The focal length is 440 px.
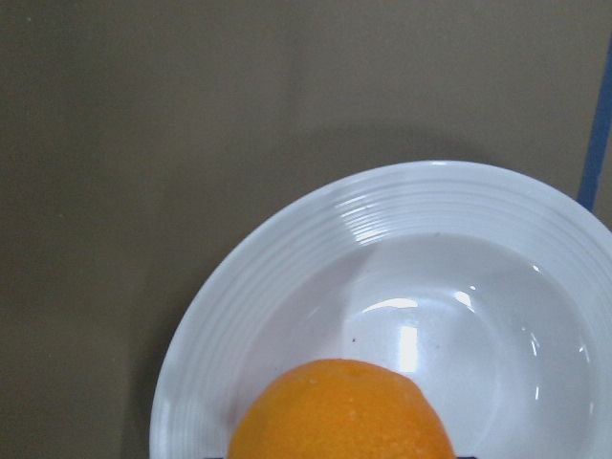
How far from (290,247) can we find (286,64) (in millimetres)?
81

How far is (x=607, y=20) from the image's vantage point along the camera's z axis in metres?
0.207

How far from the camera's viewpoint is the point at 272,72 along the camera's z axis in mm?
190

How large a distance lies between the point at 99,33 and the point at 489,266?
18.9 centimetres

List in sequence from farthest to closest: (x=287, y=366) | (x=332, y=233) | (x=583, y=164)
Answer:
(x=583, y=164), (x=287, y=366), (x=332, y=233)

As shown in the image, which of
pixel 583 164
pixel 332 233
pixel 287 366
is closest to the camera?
pixel 332 233

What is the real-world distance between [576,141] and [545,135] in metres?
0.017

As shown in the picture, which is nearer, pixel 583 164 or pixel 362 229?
pixel 362 229

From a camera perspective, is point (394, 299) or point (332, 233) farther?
point (394, 299)

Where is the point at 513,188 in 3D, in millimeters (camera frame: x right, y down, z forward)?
(82, -17, 176)

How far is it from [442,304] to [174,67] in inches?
6.17

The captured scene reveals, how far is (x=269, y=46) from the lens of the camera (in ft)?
0.618

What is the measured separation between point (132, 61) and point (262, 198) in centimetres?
7.7

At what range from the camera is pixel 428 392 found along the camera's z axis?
211mm

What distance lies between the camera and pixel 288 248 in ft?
0.550

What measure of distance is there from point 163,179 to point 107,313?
0.062 meters

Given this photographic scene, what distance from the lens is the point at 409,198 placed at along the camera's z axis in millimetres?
172

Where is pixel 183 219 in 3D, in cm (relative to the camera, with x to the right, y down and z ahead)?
(-5.3, -0.5, 19.1)

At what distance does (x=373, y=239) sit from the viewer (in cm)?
17.7

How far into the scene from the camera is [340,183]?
16.5 centimetres

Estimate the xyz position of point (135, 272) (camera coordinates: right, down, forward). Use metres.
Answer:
(-0.073, 0.017, 0.190)

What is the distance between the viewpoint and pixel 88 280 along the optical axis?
189mm

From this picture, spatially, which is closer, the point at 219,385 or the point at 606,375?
the point at 219,385
